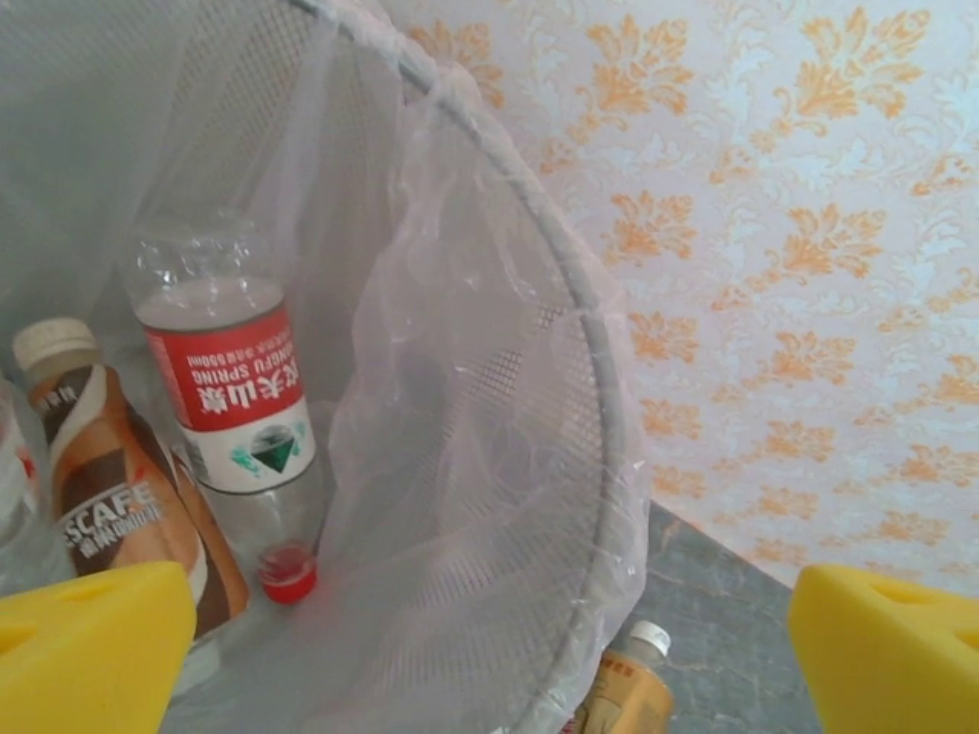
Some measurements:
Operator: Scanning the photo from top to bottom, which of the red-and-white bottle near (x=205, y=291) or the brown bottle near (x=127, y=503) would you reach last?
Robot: the brown bottle
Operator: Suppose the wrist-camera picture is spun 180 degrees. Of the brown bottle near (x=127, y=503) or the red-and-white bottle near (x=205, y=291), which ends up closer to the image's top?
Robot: the brown bottle
